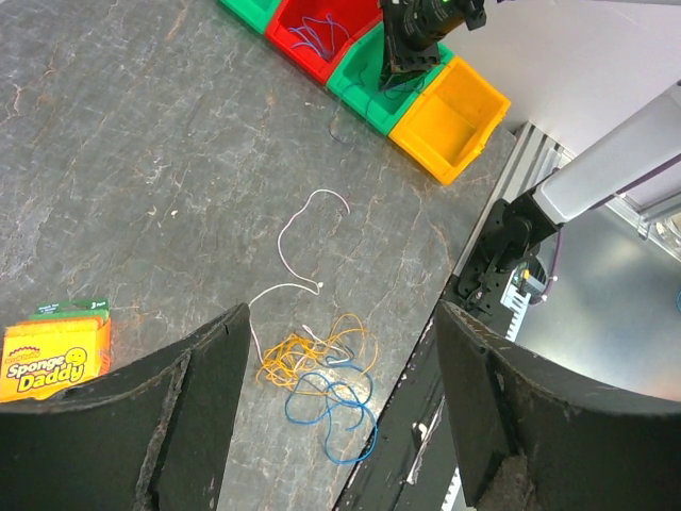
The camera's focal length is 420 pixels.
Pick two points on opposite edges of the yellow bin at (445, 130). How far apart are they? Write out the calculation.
True size ≈ 12.3 cm
Edge pixels: (421, 93), (483, 149)
Size in pixels = √((483 - 421)² + (149 - 93)²) = 84 px
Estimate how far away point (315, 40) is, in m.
0.68
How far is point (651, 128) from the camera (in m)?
0.39
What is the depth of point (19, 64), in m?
0.52
